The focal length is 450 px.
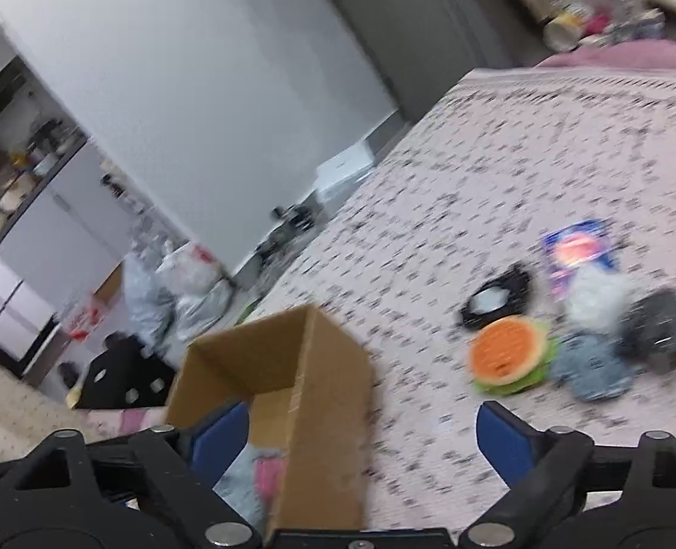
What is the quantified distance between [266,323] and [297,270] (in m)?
0.183

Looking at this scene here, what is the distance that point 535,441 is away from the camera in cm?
9.2

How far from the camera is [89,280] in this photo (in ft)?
7.521

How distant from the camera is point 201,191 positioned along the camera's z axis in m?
1.400

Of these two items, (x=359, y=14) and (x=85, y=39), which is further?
(x=359, y=14)

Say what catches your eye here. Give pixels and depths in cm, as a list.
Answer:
- burger plush [507,353]: 28.4 cm
- box [331,383]: 30.7 cm

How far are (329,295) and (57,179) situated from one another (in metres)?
2.251

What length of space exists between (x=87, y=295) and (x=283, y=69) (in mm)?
1651

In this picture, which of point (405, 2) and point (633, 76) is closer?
point (633, 76)

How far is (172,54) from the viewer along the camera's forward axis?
121.7 cm

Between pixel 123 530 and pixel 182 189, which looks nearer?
pixel 123 530

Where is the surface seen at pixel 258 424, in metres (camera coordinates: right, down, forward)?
(-0.078, 0.145, 0.414)

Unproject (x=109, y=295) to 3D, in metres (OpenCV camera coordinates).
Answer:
(-1.305, 0.107, 2.318)

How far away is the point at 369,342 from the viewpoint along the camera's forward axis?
40.8 centimetres

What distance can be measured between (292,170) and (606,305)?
4.558 ft

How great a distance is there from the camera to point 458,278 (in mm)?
395

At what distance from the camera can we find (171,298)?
1.608 meters

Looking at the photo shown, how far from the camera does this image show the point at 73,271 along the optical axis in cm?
222.3
